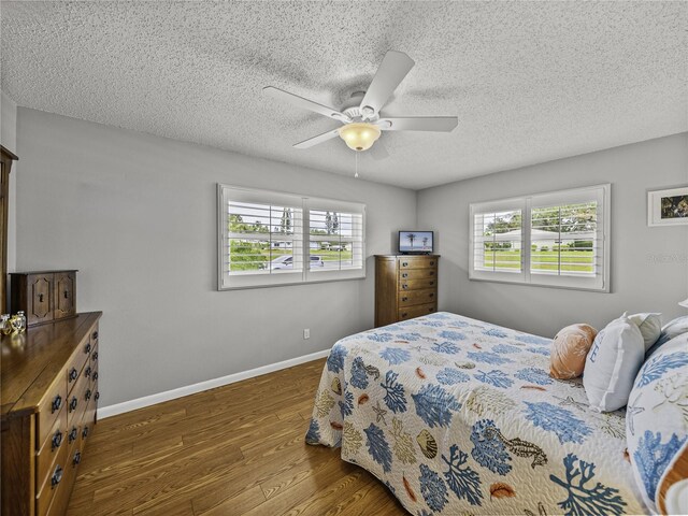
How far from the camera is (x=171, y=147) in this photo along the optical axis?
259cm

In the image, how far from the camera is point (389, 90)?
4.76 ft

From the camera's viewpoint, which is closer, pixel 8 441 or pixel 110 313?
pixel 8 441

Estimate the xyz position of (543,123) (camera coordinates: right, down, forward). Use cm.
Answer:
(158, -107, 225)

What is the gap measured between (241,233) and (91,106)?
1.46 m

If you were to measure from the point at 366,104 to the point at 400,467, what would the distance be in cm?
200

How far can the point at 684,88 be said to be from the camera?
1773 mm

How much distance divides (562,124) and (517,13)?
1.45 m

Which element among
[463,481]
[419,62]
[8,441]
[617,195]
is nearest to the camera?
[8,441]

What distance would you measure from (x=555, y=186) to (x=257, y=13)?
337 cm

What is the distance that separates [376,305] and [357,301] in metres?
0.32

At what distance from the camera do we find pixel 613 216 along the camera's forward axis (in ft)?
9.19

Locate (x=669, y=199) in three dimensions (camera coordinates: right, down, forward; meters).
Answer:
(2.85, -0.51, 2.49)

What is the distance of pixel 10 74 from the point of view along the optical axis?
1.65m

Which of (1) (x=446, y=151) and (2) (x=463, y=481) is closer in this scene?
(2) (x=463, y=481)

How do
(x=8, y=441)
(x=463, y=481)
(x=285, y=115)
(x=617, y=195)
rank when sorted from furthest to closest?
1. (x=617, y=195)
2. (x=285, y=115)
3. (x=463, y=481)
4. (x=8, y=441)

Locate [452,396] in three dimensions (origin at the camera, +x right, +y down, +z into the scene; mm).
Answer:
(530, 678, 1393)

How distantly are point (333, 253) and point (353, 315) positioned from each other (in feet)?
3.02

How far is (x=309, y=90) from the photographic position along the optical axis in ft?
5.89

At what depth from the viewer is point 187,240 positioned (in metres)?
2.69

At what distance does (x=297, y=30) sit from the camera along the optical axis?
1323 millimetres

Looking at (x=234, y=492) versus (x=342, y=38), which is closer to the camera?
(x=342, y=38)

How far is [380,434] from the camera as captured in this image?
1.65 metres
